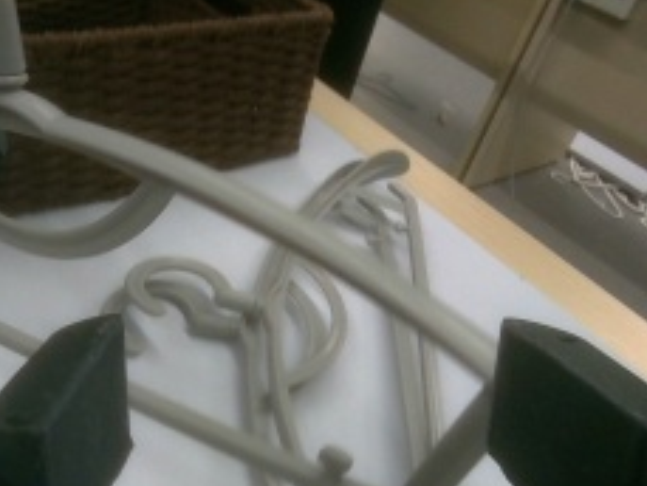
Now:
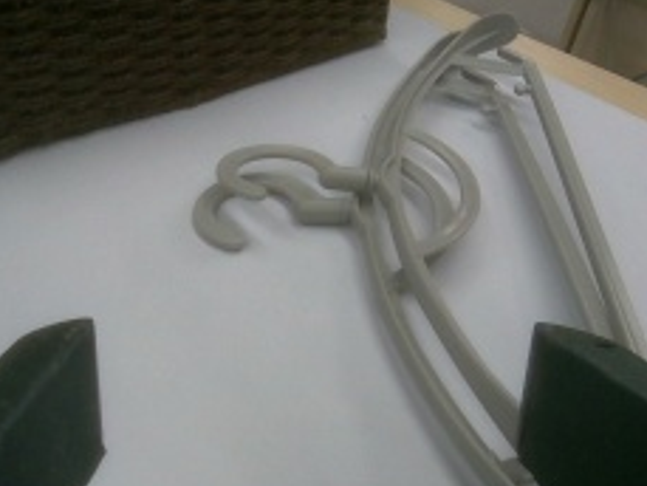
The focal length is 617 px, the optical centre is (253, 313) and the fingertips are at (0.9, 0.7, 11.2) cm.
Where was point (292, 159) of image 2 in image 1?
[195, 274]
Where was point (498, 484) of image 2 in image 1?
out of view
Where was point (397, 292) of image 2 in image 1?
[264, 412]
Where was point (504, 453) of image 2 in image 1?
out of view
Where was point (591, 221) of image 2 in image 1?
[431, 365]
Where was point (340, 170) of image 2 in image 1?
[232, 294]
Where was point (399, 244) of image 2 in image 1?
[271, 370]
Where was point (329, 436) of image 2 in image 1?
out of view
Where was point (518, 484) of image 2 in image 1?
out of view
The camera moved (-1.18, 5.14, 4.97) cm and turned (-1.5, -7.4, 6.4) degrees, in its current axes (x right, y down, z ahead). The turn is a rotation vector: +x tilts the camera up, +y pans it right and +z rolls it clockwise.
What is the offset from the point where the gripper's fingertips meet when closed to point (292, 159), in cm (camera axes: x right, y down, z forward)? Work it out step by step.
Same point in image 1: (195, 274)
Lens distortion: small
Corrected for the turn = (195, 274) rotated by (1.5, 7.4, -6.4) degrees = (270, 260)
Disparity in y = 260 − 159 = 101 px
Pixels from centre = 260 − 313 = -53 px
Depth = (focal length × move down − pixels from centre × move ahead) / disparity = (617 × 5.14 − (-53) × 4.97) / 101 = (3171.38 − (-263.41)) / 101 = 3434.79 / 101 = 34.0 cm
Right of the camera = (x − centre x) × depth / focal length = (292 − 253) × 34.0 / 617 = 2.1 cm
Down from the camera = (y − centre y) × depth / focal length = (159 − 313) × 34.0 / 617 = -8.5 cm
From the fingertips = (right, down, depth) − fingertips = (2.1, -8.5, 34.0) − (0.9, 0.7, 11.2) = (1.2, -9.2, 22.8) cm
Is that point where the fingertips would close? no
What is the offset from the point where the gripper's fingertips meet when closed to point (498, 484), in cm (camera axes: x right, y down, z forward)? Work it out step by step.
Same point in image 1: out of view, so can't triangulate
Estimated depth ≈ 21.4 cm
Right of the camera = (x − centre x) × depth / focal length = (498 − 253) × 21.4 / 617 = 8.5 cm
Down from the camera = (y − centre y) × depth / focal length = (484 − 313) × 21.4 / 617 = 5.9 cm
From the fingertips = (right, down, depth) − fingertips = (8.5, 5.9, 21.4) − (0.9, 0.7, 11.2) = (7.6, 5.2, 10.2) cm
Is that point where the fingertips would close? no
